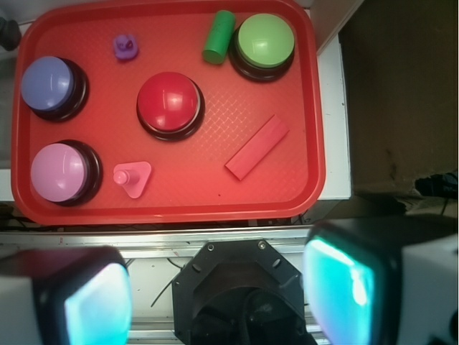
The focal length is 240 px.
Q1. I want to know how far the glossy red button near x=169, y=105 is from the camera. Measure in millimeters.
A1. 277 millimeters

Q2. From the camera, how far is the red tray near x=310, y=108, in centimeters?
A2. 30.7 centimeters

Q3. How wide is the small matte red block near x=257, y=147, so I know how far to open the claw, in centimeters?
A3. 2.9 centimeters

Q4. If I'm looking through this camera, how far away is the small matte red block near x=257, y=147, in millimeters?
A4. 306 millimeters

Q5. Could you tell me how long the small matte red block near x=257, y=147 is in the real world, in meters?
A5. 0.095 meters

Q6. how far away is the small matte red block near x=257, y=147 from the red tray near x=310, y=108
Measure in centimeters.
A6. 8.8 centimeters

